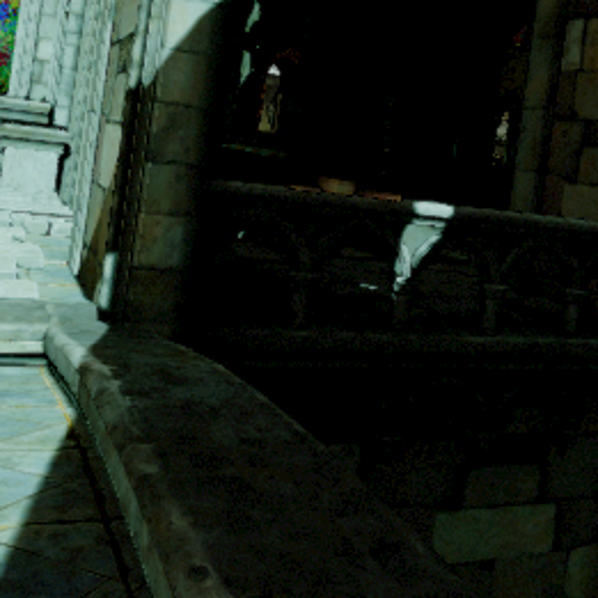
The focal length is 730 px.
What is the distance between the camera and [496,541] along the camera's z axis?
8.17 m

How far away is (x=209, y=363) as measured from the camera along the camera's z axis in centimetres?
424

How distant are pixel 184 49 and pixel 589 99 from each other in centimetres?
575

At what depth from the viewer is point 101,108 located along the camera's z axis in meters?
7.26

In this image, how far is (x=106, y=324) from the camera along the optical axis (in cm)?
592

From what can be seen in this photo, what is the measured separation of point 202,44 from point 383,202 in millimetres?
2184

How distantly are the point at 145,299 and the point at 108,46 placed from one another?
116 inches

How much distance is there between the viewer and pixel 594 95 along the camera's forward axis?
8849mm

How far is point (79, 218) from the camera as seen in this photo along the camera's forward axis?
763 cm

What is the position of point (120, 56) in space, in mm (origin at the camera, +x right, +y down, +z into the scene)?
(-1693, -2297, 6546)

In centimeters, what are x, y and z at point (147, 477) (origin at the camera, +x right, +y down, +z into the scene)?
(-50, 54, 257)

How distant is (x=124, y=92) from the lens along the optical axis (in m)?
6.14

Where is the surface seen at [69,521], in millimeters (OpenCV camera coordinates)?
(-846, 770, 2926)

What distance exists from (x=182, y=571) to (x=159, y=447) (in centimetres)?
75

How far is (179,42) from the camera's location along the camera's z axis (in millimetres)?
5411

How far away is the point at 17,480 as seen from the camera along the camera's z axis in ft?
10.6
